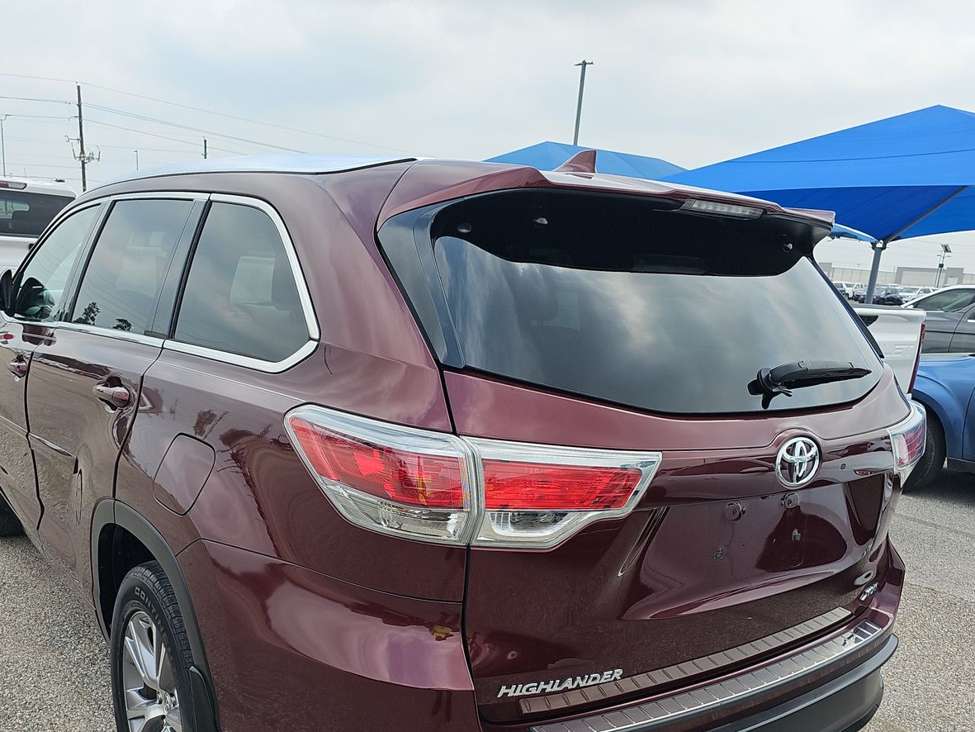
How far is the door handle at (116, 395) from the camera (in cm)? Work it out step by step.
Endpoints: (94, 391), (134, 395)
Actual size ≈ 10.5 cm
Size in pixels = √((134 - 94)² + (395 - 391)²) = 40 px
Focal length ≈ 880 px
Depth = focal length · actual size / size in pixels = 880 · 10.5 / 40 = 231.0 cm
